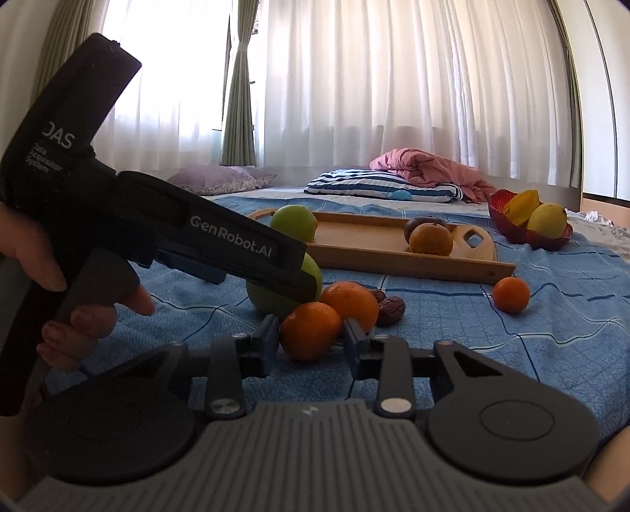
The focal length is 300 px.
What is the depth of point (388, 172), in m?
1.348
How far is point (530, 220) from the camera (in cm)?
48.0
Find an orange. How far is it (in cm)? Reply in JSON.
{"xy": [309, 331], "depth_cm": 13.2}
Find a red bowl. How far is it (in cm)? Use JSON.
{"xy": [517, 235], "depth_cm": 47.7}
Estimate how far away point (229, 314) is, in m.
0.213
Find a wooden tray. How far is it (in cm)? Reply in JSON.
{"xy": [392, 256], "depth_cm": 31.5}
